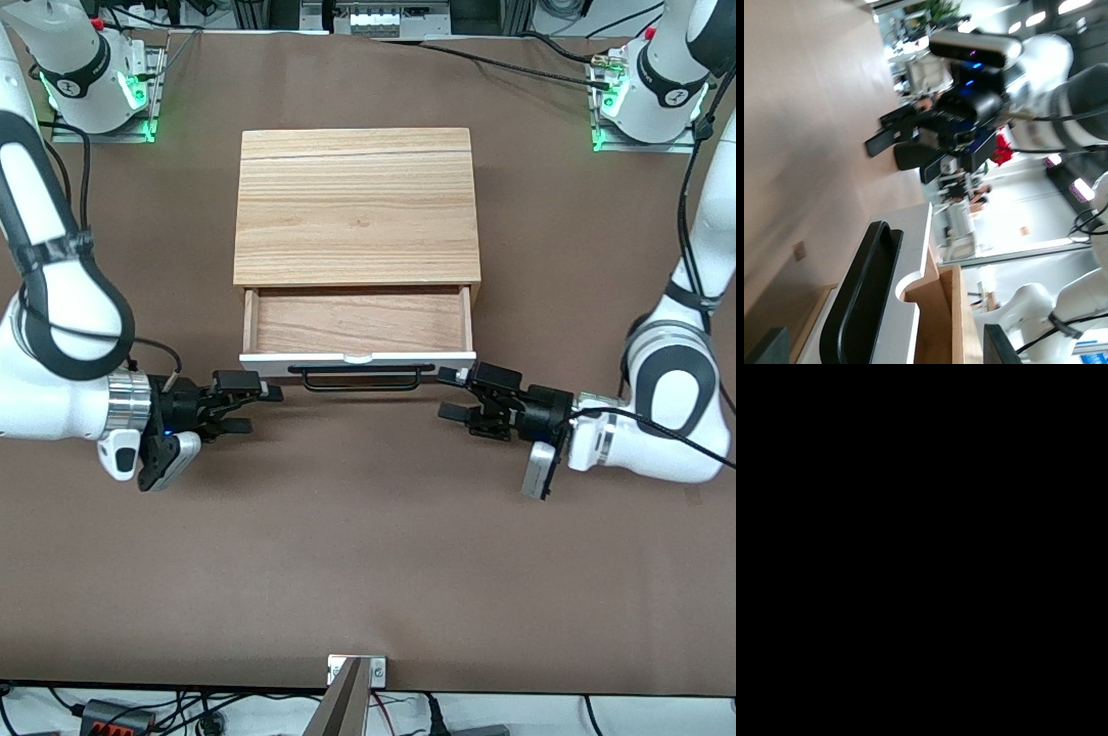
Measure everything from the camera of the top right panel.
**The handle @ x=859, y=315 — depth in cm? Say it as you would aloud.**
twenty-three centimetres

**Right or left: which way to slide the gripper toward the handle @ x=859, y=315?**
left

